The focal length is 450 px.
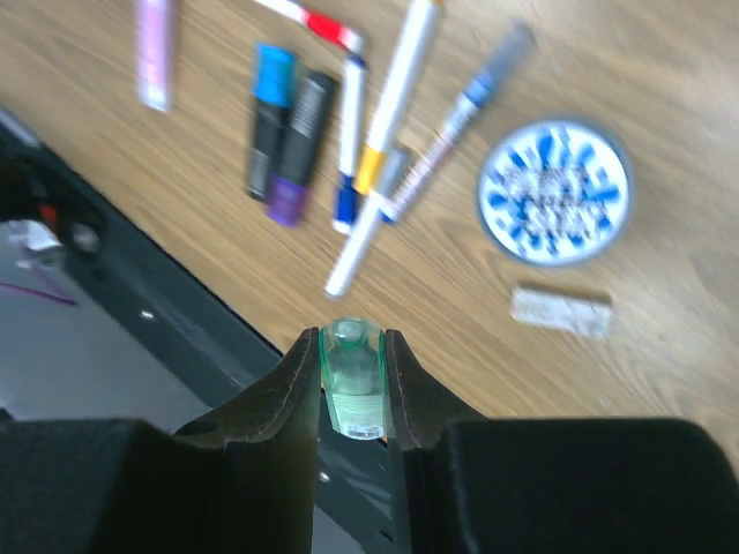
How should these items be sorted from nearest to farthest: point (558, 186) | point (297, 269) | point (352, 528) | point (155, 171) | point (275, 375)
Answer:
1. point (275, 375)
2. point (558, 186)
3. point (297, 269)
4. point (155, 171)
5. point (352, 528)

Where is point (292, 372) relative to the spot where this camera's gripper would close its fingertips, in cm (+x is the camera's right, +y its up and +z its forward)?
(-1.3, -0.2, -4.3)

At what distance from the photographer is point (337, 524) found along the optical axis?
44.8 centimetres

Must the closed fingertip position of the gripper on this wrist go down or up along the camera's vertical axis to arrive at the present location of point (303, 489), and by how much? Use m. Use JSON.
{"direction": "down", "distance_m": 0.028}

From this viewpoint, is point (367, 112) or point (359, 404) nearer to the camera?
point (359, 404)

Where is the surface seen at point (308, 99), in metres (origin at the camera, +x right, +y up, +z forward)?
(-0.041, 0.115, 0.289)

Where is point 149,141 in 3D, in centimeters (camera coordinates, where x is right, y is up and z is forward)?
(-19.0, 11.8, 38.3)

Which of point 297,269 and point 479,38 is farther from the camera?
point 297,269

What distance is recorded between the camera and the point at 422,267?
309mm

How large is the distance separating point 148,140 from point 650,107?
36.8 cm

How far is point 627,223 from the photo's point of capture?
0.24 meters

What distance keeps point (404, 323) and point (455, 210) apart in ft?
0.30

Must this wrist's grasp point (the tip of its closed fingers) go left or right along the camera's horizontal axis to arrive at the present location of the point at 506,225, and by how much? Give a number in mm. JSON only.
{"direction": "right", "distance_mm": 66}

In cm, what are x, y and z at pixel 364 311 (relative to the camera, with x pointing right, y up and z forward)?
(-0.6, -2.4, 34.3)

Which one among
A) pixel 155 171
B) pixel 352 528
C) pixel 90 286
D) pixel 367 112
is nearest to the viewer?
pixel 367 112

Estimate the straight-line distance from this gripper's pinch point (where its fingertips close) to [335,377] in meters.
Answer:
0.02

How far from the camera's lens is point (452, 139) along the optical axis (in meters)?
0.26

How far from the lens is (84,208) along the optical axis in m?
0.45

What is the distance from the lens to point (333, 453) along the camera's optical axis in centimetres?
40.9

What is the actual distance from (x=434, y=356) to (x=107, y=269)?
359 millimetres

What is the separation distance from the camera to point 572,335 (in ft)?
0.91

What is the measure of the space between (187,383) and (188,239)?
0.17 meters

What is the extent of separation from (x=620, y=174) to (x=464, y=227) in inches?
4.59

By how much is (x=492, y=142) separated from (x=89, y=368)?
555 millimetres

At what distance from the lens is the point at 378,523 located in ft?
1.37

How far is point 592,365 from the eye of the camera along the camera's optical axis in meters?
0.28

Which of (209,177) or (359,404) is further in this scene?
(209,177)
